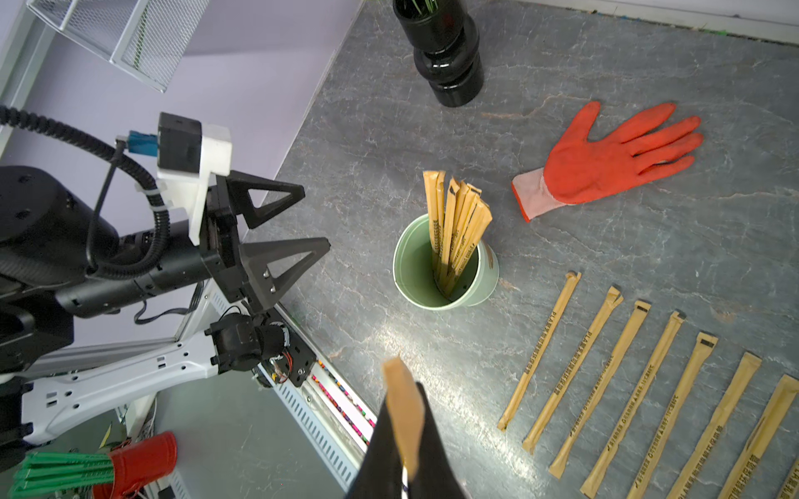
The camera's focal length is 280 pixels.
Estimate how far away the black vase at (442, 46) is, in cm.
39.4
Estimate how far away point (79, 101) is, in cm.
43.4
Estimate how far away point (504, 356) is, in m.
0.410
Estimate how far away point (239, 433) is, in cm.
60.2
